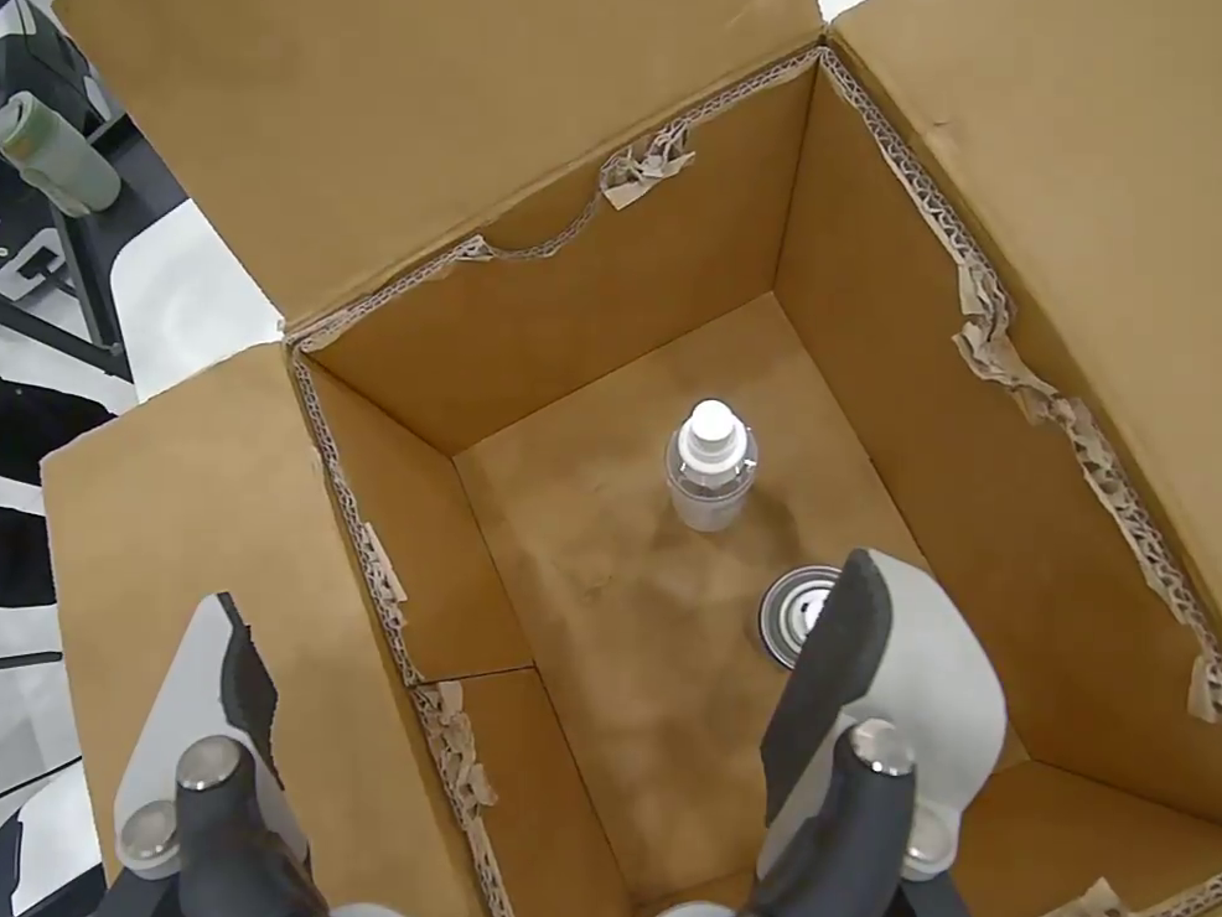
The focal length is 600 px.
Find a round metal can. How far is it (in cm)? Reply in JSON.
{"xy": [787, 621], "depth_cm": 24.2}
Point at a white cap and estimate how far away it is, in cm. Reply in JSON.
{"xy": [714, 433], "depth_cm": 23.5}
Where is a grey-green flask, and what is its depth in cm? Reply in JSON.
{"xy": [51, 157], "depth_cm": 74.8}
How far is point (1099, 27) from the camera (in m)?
0.17
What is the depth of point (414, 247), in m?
0.23
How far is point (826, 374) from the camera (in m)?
0.33
